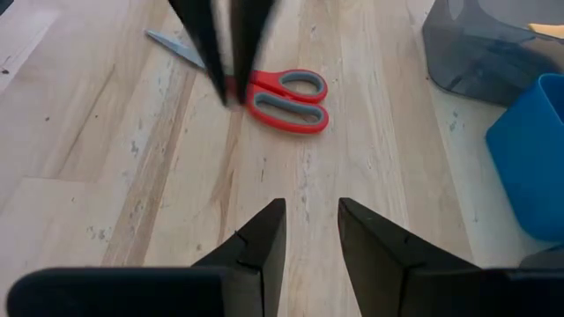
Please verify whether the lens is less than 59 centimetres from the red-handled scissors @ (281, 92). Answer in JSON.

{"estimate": true}

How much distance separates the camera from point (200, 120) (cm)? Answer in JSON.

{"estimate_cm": 23.8}

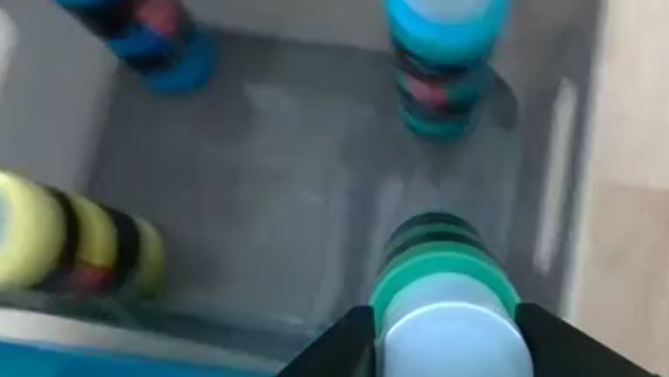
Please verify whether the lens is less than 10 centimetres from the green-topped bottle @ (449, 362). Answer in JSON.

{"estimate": true}

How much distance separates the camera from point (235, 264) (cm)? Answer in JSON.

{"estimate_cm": 22.5}

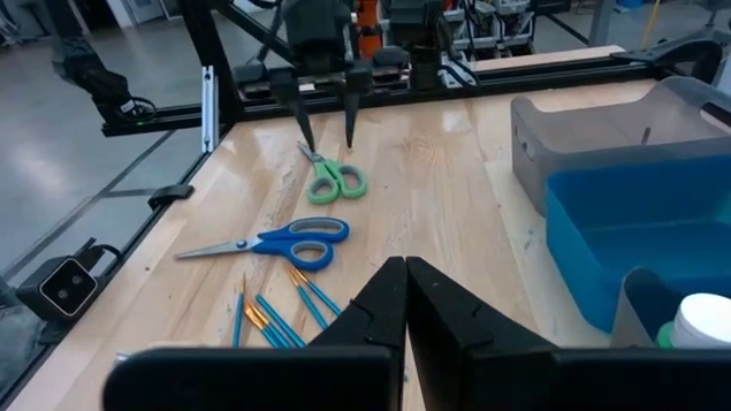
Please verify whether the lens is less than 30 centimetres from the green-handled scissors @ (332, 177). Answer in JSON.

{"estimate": false}

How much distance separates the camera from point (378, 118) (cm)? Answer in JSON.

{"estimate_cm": 62.9}

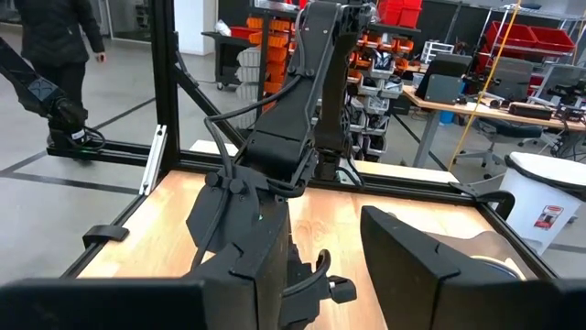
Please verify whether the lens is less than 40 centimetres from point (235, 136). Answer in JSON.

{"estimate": false}

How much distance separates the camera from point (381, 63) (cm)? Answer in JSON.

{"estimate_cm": 204.1}

